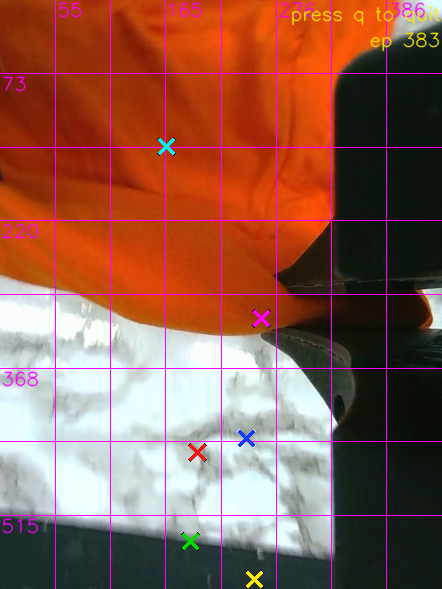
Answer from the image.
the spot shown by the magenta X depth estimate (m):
0.115
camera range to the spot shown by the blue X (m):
0.226
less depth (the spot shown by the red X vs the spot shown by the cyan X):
spot shown by the cyan X
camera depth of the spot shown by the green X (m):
0.229
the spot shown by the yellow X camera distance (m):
0.239
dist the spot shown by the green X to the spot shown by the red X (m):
0.061
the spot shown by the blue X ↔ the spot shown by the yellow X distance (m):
0.102
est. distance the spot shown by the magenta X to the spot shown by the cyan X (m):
0.119
